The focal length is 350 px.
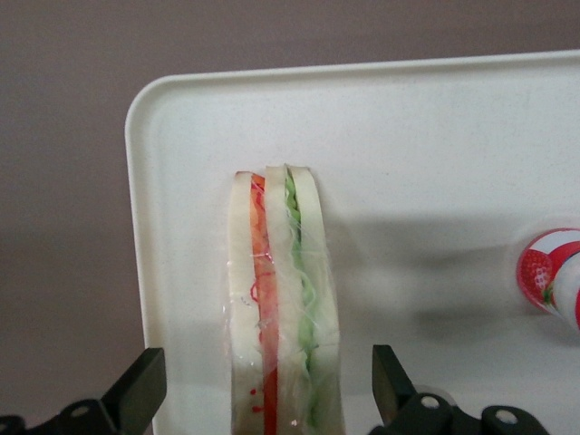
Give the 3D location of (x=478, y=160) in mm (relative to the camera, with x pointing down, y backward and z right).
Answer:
(-35, -198, 105)

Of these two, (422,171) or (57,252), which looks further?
(57,252)

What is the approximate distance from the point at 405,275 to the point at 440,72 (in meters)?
0.12

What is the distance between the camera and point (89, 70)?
0.22 metres

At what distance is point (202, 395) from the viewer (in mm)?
245

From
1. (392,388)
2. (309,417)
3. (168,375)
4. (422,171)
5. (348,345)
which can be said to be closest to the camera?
(392,388)

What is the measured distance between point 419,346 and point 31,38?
315 millimetres

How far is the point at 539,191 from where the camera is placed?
0.642 feet

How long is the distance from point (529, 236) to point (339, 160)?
0.12 meters

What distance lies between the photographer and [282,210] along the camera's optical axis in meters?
0.17

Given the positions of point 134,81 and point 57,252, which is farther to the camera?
point 57,252

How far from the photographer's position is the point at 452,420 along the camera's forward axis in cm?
9.1

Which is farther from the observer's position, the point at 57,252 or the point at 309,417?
the point at 57,252

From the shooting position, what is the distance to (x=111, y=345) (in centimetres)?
25.1

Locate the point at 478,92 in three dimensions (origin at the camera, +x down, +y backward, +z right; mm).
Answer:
(-72, -193, 103)

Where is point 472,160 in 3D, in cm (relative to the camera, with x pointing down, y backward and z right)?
(-3.5, -19.8, 10.2)

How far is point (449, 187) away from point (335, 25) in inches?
4.45

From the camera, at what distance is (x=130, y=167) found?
0.706 ft

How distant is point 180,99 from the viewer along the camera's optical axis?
0.22 m

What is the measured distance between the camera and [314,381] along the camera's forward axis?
134 millimetres

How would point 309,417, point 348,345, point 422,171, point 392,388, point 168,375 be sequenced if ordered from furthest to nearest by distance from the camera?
point 168,375 → point 348,345 → point 422,171 → point 309,417 → point 392,388

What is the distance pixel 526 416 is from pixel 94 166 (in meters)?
0.25

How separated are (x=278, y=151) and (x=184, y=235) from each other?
8.2 centimetres
